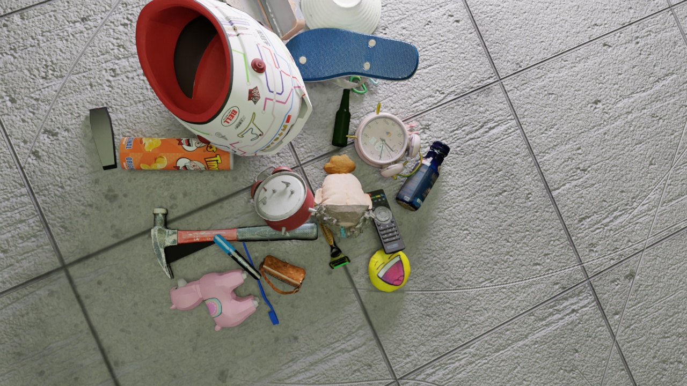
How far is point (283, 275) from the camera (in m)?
0.903
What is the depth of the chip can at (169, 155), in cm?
97.3
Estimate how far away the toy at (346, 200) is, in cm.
101.0
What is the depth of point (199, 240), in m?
0.975
